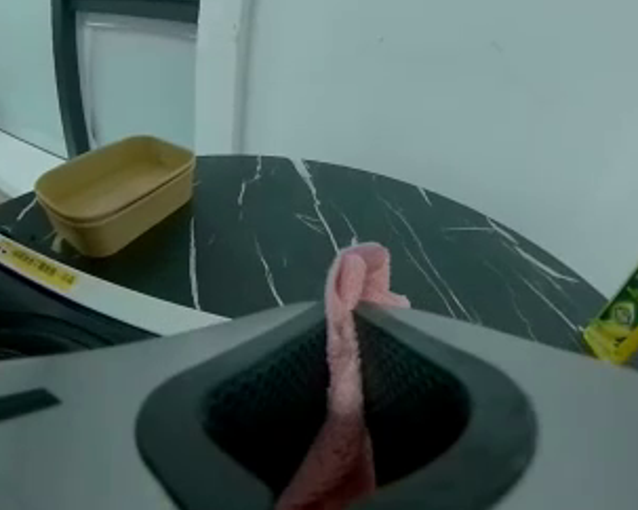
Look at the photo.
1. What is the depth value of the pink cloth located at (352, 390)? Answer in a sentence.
Measured from the camera, the pink cloth located at (352, 390) is 11.2 cm away.
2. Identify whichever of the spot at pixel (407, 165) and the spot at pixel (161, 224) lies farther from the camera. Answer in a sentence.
Of the spot at pixel (407, 165) and the spot at pixel (161, 224), the more remote from the camera is the spot at pixel (407, 165).
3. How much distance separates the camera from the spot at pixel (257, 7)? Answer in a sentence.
Relative to the camera, the spot at pixel (257, 7) sits at a depth of 54.2 cm.
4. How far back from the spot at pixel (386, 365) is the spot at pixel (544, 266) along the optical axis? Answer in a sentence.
With the spot at pixel (386, 365) set to zero depth, the spot at pixel (544, 266) sits at 26.7 cm.
